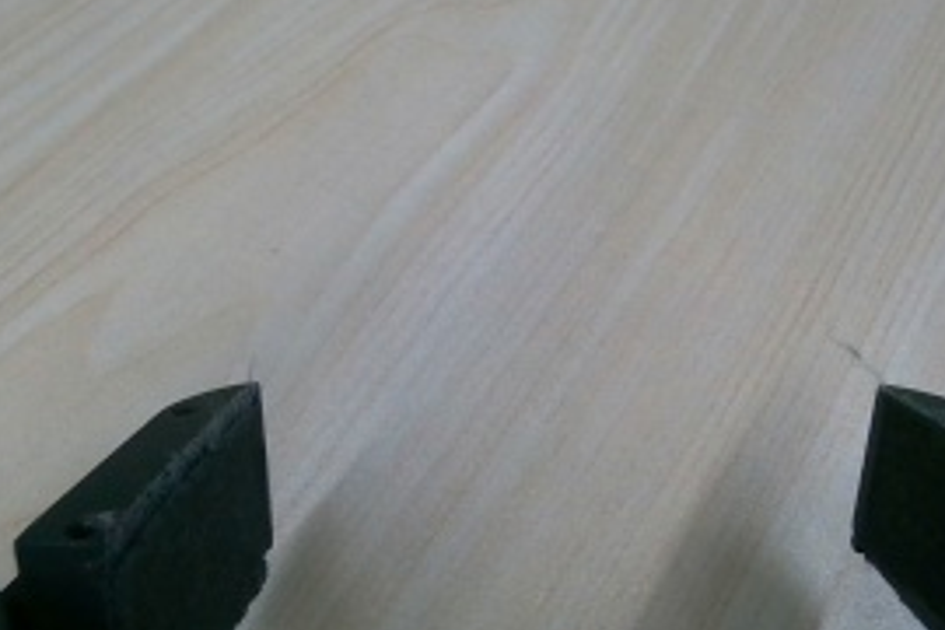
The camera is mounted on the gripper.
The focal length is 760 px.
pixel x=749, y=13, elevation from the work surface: 0.0 centimeters
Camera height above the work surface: 11.1 centimeters
